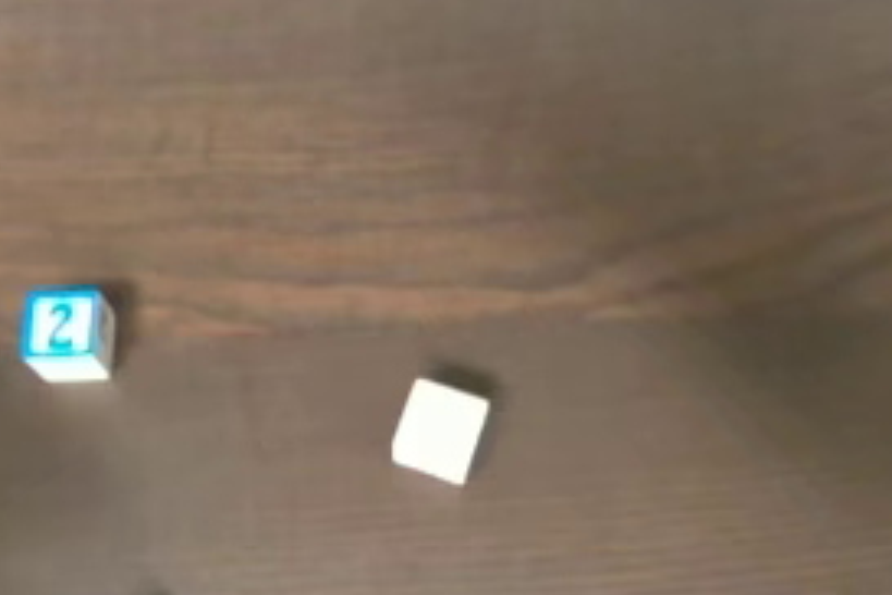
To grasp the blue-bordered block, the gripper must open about 3.5 cm.
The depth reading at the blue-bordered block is 43.0 cm.
